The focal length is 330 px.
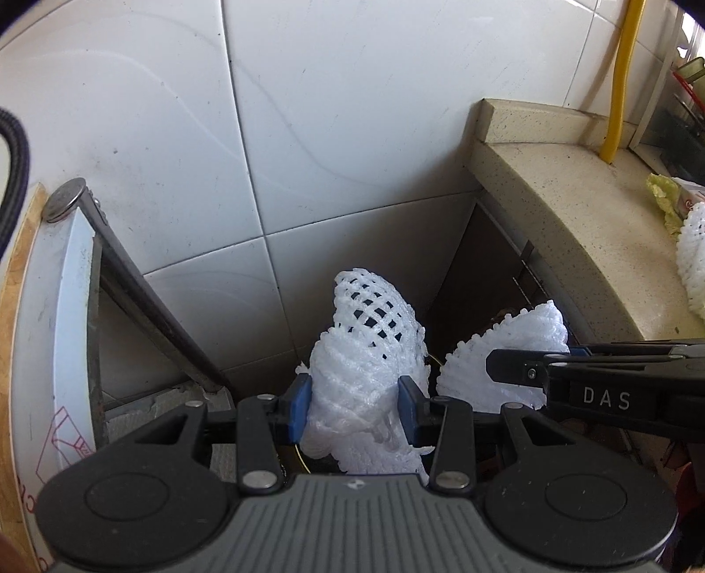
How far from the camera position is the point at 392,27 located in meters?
0.16

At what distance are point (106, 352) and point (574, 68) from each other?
24.63 inches

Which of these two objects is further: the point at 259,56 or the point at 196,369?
the point at 196,369

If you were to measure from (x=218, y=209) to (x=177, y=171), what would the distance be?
5.2 centimetres

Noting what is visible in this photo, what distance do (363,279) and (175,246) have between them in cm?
18.1

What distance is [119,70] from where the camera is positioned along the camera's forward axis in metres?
0.12

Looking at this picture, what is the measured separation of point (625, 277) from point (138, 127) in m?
0.36

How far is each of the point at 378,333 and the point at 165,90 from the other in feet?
0.64

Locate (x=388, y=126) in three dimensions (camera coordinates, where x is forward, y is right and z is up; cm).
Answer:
(23.4, 2.8, 14.1)

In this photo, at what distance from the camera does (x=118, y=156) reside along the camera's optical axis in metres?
0.17

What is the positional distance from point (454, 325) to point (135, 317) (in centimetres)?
40.3

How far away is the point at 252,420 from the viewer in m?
0.08

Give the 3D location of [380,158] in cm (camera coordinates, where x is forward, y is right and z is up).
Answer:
(26.0, 2.3, 12.3)

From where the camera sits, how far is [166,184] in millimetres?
203

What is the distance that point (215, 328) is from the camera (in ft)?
1.23

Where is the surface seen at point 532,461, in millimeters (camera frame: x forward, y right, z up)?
(60, 41, -36)

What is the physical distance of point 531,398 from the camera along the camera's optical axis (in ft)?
0.52

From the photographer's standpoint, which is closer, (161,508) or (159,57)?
(161,508)

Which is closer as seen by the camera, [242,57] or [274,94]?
[242,57]

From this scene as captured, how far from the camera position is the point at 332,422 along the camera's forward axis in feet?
0.43

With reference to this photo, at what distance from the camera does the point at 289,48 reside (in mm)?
156

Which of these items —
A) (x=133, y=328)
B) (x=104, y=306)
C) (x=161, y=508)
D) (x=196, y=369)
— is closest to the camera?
(x=161, y=508)

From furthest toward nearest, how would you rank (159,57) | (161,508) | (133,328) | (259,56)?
(133,328), (259,56), (159,57), (161,508)
